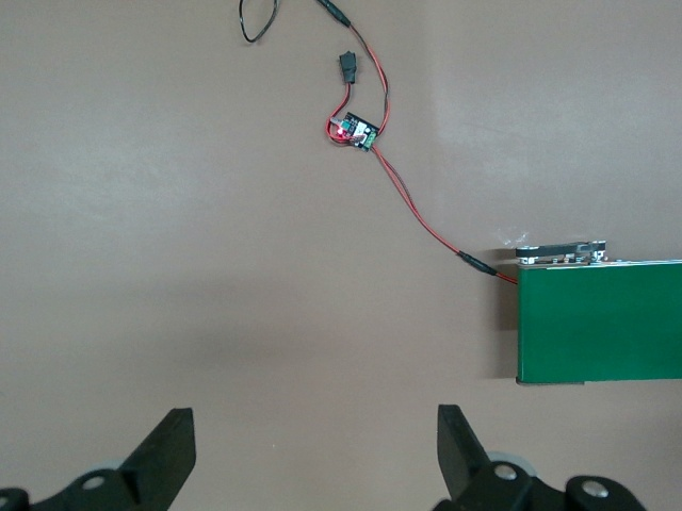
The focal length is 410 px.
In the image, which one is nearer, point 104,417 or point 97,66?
point 97,66

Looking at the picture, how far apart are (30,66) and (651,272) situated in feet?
2.820

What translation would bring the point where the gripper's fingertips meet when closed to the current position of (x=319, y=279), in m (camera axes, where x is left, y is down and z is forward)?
(0.026, -0.035, 0.425)

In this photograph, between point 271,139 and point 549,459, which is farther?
point 549,459

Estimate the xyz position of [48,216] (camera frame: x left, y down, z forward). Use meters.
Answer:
(0.431, -0.063, 0.596)

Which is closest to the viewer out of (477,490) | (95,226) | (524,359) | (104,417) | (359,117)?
(477,490)

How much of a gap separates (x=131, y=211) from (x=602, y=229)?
2.167 feet

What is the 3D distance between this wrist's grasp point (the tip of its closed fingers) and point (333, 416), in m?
0.483

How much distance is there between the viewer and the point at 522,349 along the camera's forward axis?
1.710 ft

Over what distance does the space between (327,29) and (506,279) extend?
417 millimetres

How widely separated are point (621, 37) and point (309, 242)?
48.6 centimetres

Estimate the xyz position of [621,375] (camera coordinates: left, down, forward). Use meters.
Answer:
(-0.347, 0.144, 0.511)

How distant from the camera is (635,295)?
19.72 inches

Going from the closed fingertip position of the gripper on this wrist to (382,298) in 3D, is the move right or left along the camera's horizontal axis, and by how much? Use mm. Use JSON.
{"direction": "right", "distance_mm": 64}

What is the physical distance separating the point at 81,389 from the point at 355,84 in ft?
2.000

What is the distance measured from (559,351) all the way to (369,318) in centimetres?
25.0

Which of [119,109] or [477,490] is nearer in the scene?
[477,490]

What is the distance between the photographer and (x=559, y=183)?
556 millimetres

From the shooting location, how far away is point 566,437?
0.603m

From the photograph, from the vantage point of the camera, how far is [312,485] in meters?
0.633

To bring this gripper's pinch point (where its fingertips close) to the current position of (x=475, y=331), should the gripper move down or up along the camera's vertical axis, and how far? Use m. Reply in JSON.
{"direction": "down", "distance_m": 0.040}

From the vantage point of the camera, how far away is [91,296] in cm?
61.0

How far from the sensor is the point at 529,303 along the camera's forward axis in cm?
51.2

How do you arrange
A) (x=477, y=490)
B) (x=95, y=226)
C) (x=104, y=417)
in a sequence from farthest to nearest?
(x=104, y=417) > (x=95, y=226) > (x=477, y=490)

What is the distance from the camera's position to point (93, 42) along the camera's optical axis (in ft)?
1.838

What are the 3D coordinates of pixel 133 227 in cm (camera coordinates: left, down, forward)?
(30.4, -4.7, 59.3)

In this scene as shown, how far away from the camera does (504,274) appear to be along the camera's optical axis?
0.575 m
